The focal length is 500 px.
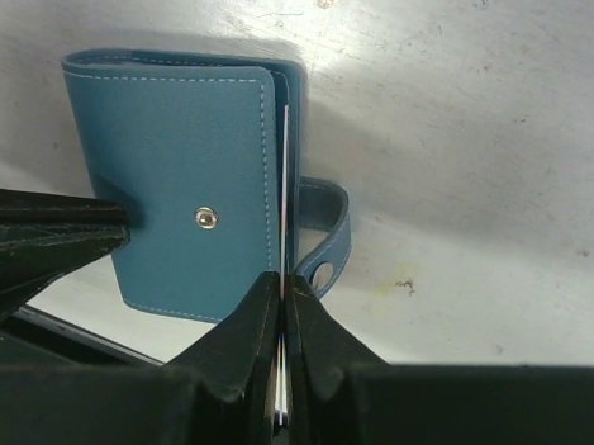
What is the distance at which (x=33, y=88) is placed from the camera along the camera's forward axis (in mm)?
185

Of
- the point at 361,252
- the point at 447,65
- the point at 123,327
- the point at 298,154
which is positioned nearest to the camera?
the point at 447,65

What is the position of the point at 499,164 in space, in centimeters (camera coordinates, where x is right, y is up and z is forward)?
(6.3, 1.8, 15.6)

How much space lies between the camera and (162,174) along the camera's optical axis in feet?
0.55

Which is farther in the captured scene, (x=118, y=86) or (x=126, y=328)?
(x=126, y=328)

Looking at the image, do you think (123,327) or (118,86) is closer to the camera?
(118,86)

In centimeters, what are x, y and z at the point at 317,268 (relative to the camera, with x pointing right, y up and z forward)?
(0.7, -1.5, 16.4)

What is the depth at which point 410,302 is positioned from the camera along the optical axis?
195 millimetres

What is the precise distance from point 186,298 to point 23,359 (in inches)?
6.31

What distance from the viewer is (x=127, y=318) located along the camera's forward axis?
0.809 feet

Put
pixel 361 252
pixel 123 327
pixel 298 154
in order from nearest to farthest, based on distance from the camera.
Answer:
pixel 298 154, pixel 361 252, pixel 123 327

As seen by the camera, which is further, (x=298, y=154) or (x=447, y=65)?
(x=298, y=154)

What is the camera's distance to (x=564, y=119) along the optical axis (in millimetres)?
144

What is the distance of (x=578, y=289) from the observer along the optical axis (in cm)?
17.3

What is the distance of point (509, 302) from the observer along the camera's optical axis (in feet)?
0.60

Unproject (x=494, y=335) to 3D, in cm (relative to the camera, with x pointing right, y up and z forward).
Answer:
(7.7, -4.4, 19.3)

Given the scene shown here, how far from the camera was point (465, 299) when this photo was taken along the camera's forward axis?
18.8cm

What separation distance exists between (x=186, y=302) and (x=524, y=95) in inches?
5.51

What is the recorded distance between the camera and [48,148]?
0.20m

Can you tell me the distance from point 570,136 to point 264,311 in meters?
0.10

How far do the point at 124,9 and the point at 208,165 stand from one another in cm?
5.7

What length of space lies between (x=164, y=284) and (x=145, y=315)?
5.5 centimetres

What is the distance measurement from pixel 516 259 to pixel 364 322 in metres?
0.07
